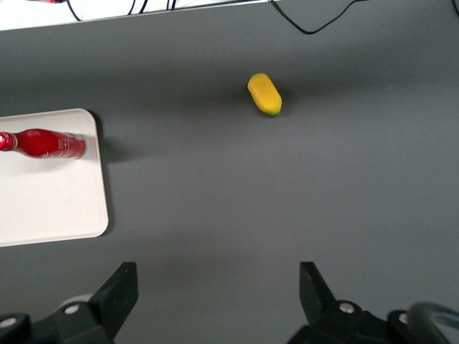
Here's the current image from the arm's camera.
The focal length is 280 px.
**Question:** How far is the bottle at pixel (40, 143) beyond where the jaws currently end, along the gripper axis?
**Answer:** 29.9 cm

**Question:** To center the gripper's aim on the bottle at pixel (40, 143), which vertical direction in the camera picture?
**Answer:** up

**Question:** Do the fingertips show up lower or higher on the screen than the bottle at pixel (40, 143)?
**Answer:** lower

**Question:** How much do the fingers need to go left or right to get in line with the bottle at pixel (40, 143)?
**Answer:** 30.5 cm to the left

